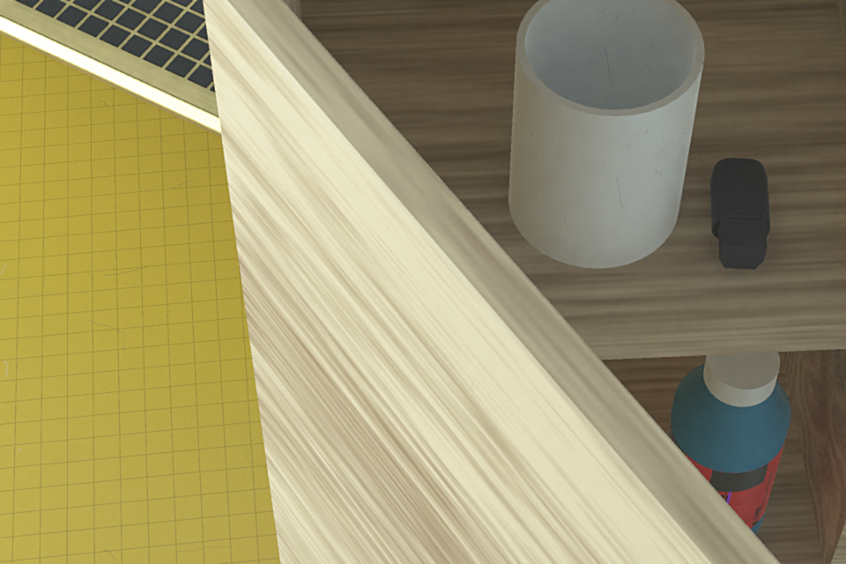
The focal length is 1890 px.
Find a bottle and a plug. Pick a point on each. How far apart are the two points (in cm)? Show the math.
Bottle: at (734, 427), depth ≈ 79.0 cm
Plug: at (740, 211), depth ≈ 70.8 cm
Difference across the image ≈ 8.8 cm
Depth difference = 79.0 − 70.8 = 8.2 cm
Straight-line distance = √(difference across the image² + depth difference²) = √(8.8² + 8.2²) = 12.0 cm
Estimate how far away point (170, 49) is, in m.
1.333
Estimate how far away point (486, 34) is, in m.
0.785
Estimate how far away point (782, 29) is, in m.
0.786
